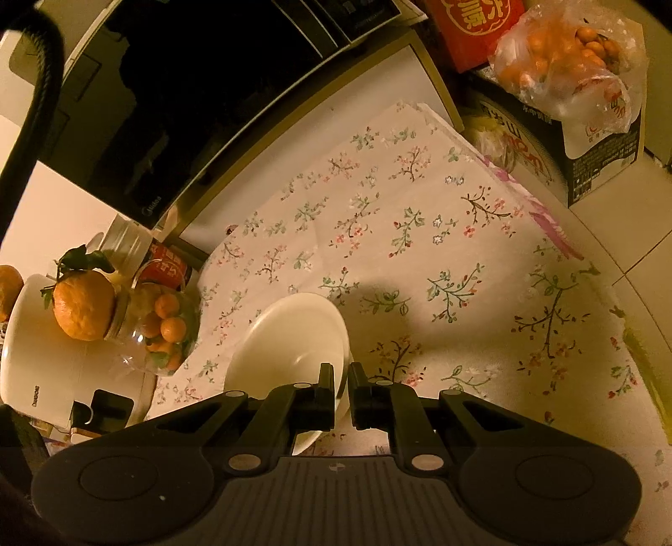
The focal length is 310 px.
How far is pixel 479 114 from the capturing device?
0.55m

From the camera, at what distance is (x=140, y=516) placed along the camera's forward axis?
0.111ft

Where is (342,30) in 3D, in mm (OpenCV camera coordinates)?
(4, -297, 254)

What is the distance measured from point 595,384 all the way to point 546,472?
159 millimetres

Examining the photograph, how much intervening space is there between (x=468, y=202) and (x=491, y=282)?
81 millimetres

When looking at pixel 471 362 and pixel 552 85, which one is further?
pixel 552 85

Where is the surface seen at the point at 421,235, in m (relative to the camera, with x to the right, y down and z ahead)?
(0.075, -0.055, 0.274)

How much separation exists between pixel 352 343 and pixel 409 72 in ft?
1.24

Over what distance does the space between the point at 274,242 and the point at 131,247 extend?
23.2 centimetres

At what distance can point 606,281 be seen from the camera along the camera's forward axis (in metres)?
0.17

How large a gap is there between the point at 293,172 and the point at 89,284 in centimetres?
33.4

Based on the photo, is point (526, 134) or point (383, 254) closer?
point (383, 254)

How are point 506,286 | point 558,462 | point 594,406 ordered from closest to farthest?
point 558,462 < point 594,406 < point 506,286

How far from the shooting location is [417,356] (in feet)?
0.76

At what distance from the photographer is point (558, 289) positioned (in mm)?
180

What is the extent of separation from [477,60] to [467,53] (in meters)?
0.03

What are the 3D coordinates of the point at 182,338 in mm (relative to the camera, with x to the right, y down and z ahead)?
(-223, 62, 404)

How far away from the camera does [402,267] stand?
0.27m

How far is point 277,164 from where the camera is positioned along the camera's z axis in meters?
0.42

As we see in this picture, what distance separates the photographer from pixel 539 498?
38 mm

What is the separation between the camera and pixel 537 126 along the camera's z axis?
0.38m

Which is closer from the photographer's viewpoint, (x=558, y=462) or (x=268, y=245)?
(x=558, y=462)

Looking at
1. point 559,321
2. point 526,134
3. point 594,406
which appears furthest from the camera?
point 526,134
